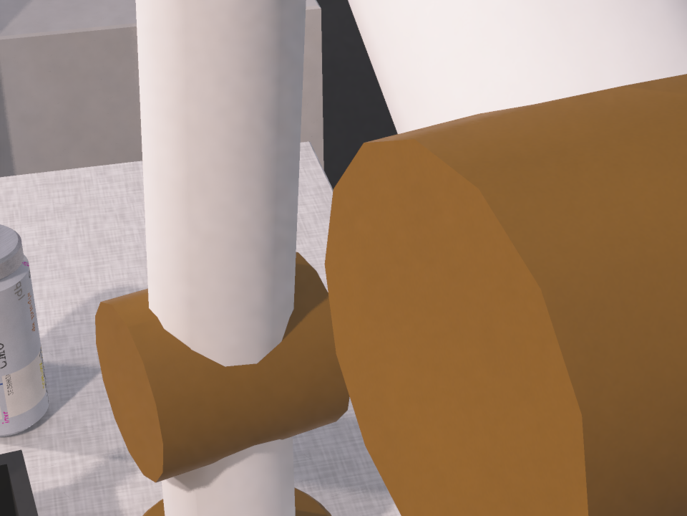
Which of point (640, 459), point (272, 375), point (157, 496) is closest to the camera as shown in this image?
point (640, 459)

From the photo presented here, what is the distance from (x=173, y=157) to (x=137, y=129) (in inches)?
67.48

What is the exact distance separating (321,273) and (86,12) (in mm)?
1263

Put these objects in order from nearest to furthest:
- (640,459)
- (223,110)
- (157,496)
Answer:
(640,459) → (223,110) → (157,496)

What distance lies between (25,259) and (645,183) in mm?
731

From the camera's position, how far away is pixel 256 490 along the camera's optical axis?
0.763 meters

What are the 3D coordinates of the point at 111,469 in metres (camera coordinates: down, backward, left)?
(0.140, -0.940, 0.154)

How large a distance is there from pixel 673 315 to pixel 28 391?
2.511 ft

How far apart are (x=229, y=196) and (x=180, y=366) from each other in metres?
0.103

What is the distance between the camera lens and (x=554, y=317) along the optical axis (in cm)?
23.6

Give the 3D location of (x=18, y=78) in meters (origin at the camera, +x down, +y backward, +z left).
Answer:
(-0.282, -2.231, 0.511)

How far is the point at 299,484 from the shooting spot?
0.926m

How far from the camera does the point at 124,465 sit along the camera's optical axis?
0.943 meters

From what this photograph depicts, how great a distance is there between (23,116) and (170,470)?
163.8 cm

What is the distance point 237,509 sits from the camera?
766 mm

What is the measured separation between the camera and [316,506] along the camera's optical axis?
856 mm

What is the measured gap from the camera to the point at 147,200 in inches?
26.51

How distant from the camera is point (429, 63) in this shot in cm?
30.5

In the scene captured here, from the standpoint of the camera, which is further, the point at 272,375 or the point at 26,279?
the point at 26,279

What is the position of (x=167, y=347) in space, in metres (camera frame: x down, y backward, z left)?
(0.044, -0.703, 0.087)

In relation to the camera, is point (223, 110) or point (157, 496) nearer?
point (223, 110)

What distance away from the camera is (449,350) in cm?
27.2
